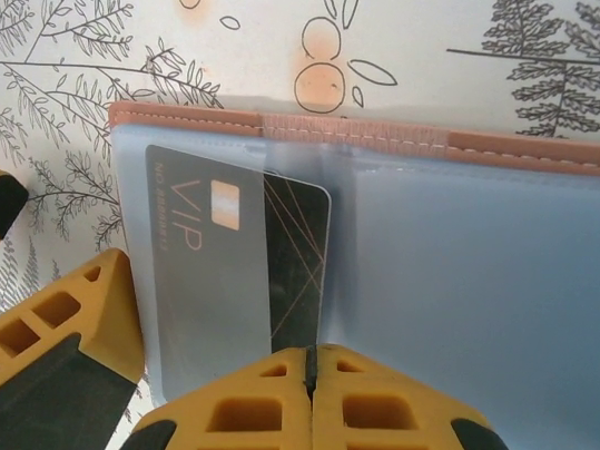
Q: how about the card holder at pixel x=487, y=280, is it farther than 40 mm from the camera
A: yes
Q: Pick the nearer of the point at x=499, y=169 and the dark VIP card at pixel x=232, y=257.
A: the point at x=499, y=169
Q: Does the point at x=573, y=378 lie farther from the camera than the point at x=19, y=27?
A: no
Q: How far away from the viewer does the point at x=417, y=301 sit, in millimetres?
A: roughly 92 mm
